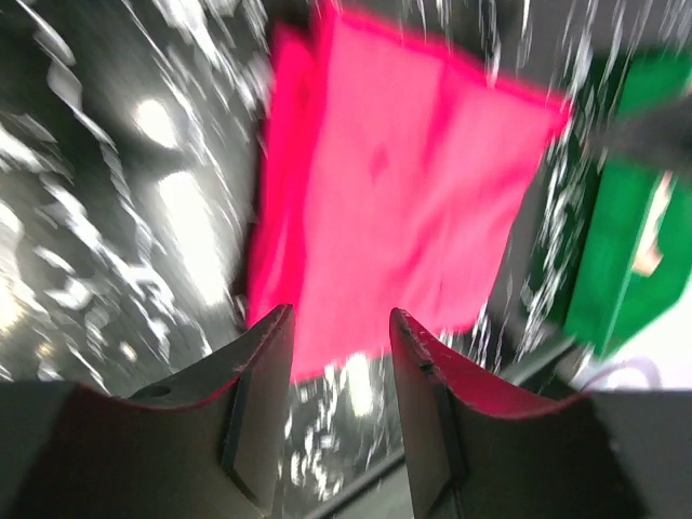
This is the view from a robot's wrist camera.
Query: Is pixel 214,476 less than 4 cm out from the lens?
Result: no
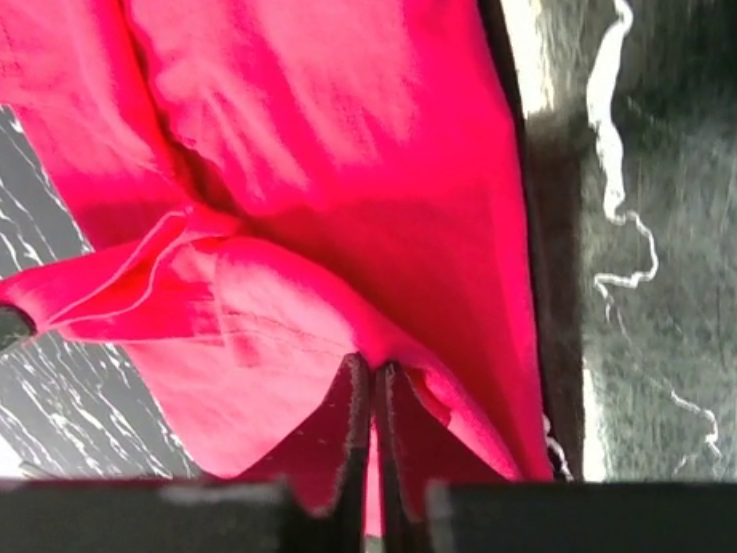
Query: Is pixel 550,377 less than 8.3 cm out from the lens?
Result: no
